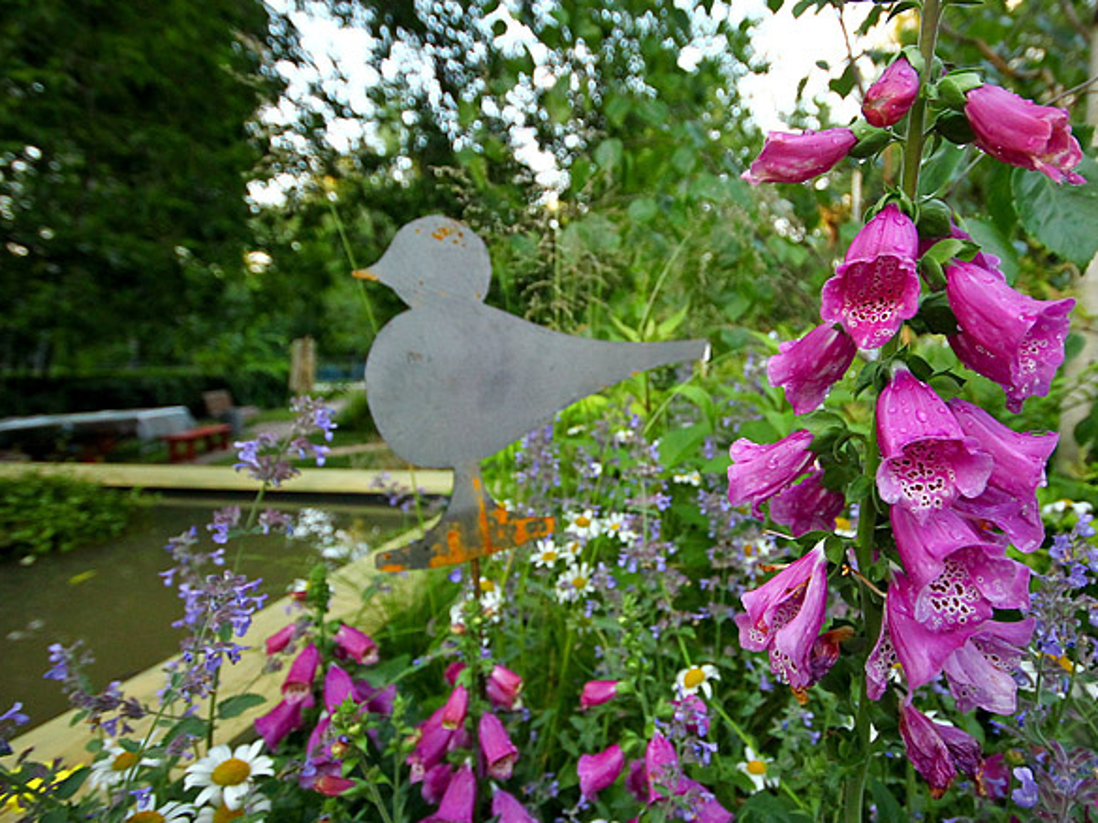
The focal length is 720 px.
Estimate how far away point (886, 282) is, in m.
0.237
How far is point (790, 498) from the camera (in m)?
0.256
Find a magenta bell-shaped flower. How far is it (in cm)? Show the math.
Location: (1006, 329)
Edge pixels: (954, 262), (1048, 391)
Size in pixels = sqrt((1048 - 954)**2 + (391 - 262)**2) = 160 px
Real size ~ 5.1 cm
Depth = focal length * real size / size in pixels = 720 * 5.1 / 160 = 22.9 cm
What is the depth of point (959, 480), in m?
0.221
